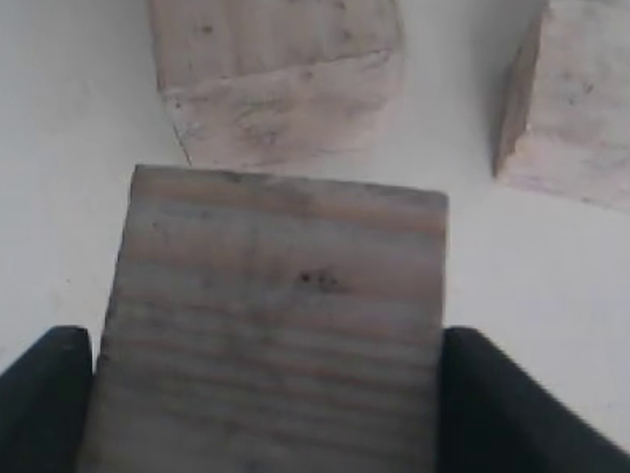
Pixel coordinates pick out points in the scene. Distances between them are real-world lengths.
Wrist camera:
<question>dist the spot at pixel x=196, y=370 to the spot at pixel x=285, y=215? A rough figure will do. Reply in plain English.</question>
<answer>Around 3 centimetres, point to point.</answer>
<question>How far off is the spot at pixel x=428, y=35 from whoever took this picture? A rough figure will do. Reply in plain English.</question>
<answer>Around 25 centimetres.</answer>
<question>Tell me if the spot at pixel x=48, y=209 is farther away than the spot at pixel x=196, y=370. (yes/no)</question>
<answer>yes</answer>
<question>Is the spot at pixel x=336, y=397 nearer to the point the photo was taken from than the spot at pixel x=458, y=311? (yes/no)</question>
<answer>yes</answer>
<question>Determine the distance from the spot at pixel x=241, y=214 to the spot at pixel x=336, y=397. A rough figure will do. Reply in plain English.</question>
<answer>approx 3 centimetres</answer>
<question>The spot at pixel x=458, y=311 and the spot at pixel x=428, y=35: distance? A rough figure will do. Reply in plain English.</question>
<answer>Approximately 9 centimetres.</answer>
